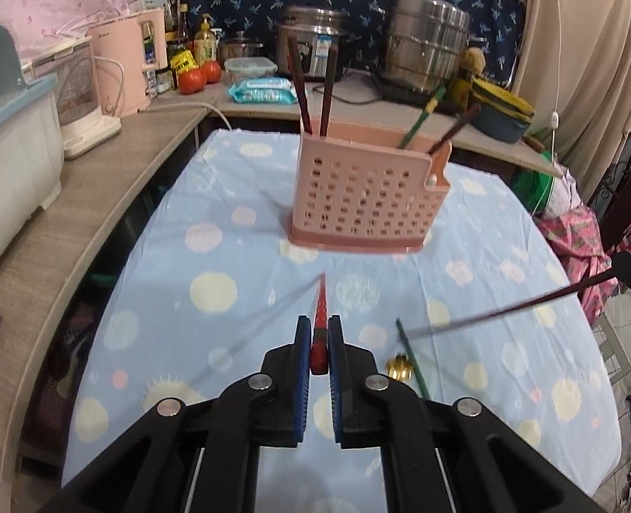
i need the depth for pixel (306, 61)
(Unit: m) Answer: 0.782 m
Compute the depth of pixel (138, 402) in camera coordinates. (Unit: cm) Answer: 21.3 cm
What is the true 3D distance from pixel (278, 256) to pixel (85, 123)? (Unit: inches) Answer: 18.8 in
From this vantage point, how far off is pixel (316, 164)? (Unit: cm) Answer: 29.0 cm
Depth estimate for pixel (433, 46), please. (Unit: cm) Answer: 65.4 cm
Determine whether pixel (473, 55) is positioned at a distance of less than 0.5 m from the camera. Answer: no
